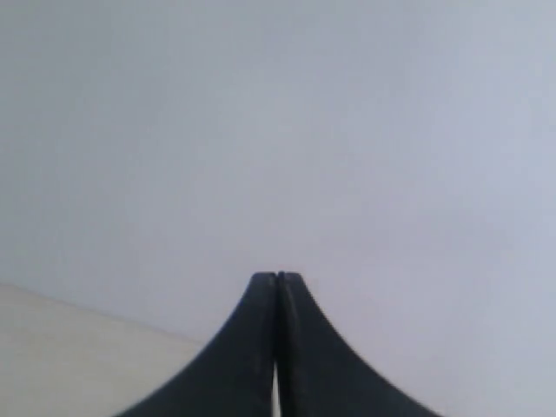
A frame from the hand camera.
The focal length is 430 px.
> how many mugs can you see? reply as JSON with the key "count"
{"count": 0}
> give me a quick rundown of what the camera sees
The view is blurry and mostly filled by a plain, pale grey-blue wall-like surface. A beige surface shows at the lower left, and the robot's own dark gripper pokes in from the bottom. There's no distinct loose object to be seen.
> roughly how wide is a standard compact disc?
A standard CD is about 12 cm across.
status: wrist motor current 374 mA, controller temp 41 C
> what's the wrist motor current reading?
374 mA
> I'd like the distance from the camera to the plain pale grey wall seen at x=278, y=130. Tell me briefly.
Close to 0.669 m.
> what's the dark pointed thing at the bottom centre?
The gripper's fingers
